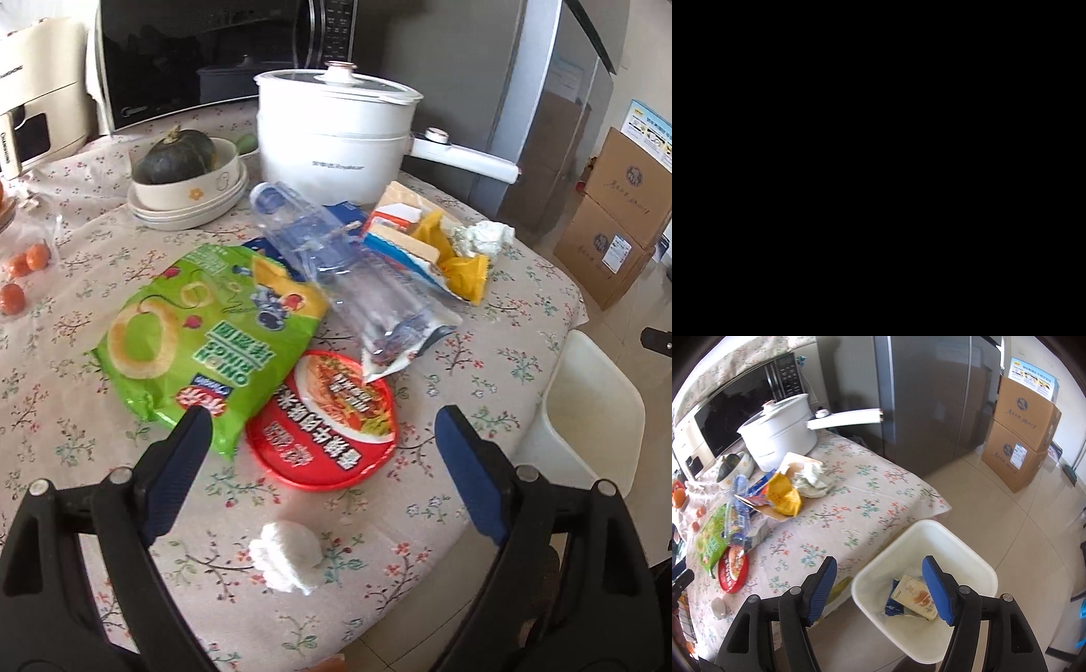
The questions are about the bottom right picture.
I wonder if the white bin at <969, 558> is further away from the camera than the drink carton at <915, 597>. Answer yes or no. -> No.
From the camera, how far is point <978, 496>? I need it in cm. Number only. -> 67.6
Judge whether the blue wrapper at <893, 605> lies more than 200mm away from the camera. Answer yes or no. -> Yes.
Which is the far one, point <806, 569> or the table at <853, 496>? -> table at <853, 496>
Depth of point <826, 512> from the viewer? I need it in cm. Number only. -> 28.8
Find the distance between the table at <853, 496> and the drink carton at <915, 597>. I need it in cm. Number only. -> 30.6
